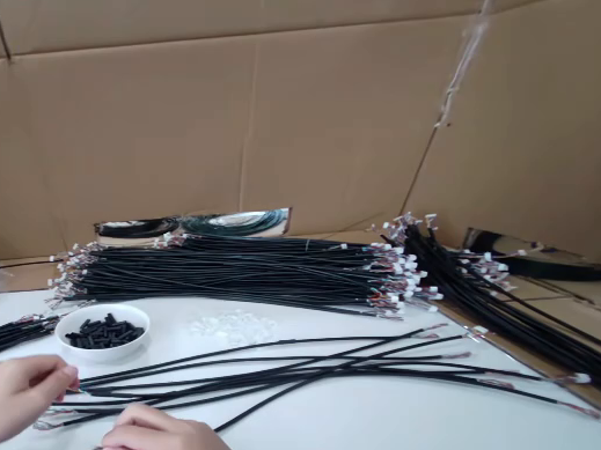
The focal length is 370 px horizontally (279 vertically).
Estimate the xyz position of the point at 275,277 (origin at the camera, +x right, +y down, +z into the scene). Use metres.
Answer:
(-0.031, 0.103, 0.591)

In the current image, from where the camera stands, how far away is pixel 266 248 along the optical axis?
72.0 centimetres

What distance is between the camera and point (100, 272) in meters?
0.53

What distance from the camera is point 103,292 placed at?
51.5 centimetres

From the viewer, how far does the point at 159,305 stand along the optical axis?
500mm

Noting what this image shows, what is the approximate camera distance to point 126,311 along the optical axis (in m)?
0.43

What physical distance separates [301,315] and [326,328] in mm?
44

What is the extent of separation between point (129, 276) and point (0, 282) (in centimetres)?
24.3

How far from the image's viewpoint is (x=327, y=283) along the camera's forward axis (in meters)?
0.59

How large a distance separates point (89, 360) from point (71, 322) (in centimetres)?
8.1

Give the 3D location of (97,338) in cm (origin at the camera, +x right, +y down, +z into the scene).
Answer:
(-23.3, 17.9, 38.5)

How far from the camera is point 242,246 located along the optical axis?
2.337 feet

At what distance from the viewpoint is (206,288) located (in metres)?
0.56

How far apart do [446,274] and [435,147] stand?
346 millimetres

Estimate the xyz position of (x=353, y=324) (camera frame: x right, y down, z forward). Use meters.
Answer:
(0.070, 0.171, 0.523)

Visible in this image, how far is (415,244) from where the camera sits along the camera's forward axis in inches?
28.41
